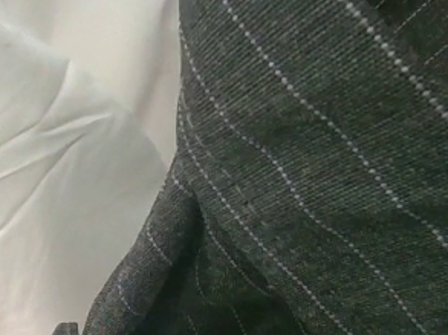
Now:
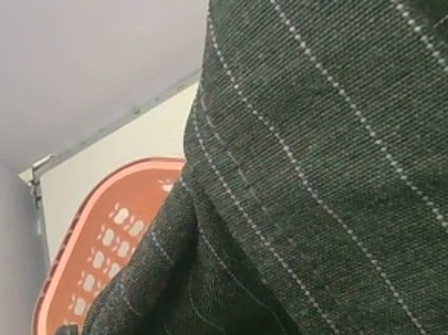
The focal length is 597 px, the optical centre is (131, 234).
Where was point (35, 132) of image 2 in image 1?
out of view
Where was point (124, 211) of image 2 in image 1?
out of view
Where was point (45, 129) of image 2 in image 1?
out of view
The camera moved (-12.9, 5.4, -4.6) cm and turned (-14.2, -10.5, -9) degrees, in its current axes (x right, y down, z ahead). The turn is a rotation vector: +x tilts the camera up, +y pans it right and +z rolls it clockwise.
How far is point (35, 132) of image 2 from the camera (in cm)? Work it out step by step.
Match in image 1: out of view, so can't triangulate
Depth by eye ≈ 84.7 cm
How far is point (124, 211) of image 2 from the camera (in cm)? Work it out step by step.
Match in image 1: out of view, so can't triangulate
Depth by eye ≈ 53.4 cm
